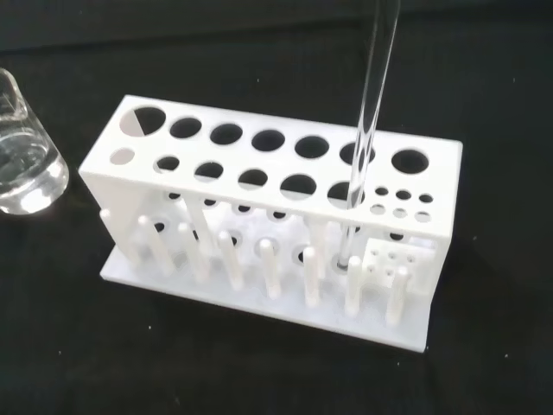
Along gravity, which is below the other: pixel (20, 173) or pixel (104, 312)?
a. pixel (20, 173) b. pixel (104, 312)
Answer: b
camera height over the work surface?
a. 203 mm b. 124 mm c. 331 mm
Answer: c
